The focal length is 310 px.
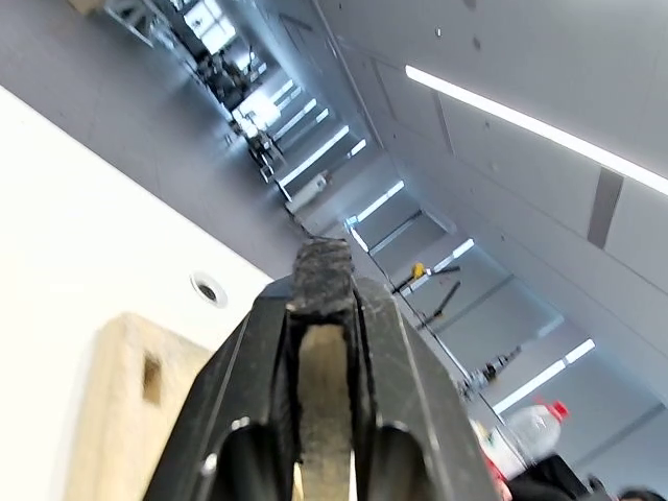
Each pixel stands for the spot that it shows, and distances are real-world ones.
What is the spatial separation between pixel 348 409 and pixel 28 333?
0.677 feet

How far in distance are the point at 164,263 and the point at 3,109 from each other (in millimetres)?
189

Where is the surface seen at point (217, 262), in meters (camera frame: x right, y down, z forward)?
(-0.161, -0.006, 0.435)

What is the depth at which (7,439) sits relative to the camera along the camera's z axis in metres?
0.138

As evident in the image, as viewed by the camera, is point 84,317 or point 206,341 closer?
point 84,317

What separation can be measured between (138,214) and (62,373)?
0.215m

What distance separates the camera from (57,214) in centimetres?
25.2

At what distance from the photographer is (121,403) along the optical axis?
0.560 ft

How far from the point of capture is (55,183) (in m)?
0.272

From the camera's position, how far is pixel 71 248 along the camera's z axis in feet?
0.797

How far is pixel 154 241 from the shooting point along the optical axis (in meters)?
0.343

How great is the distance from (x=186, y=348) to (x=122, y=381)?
63 millimetres

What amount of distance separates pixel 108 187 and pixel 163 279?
12.0 centimetres

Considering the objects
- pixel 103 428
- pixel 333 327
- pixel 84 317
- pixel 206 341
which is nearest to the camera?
pixel 333 327

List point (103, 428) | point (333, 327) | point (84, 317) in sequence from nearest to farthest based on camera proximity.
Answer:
1. point (333, 327)
2. point (103, 428)
3. point (84, 317)

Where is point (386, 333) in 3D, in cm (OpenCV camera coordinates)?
(1.1, 1.4, 6.5)

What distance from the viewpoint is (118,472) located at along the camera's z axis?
147 millimetres

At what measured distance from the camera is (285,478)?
6.0 centimetres

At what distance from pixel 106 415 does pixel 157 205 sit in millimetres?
297

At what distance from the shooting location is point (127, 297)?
260 mm

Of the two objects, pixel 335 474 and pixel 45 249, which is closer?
pixel 335 474

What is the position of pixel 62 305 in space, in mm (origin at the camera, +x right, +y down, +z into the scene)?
(-178, 25, 206)

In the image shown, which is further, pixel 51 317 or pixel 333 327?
pixel 51 317
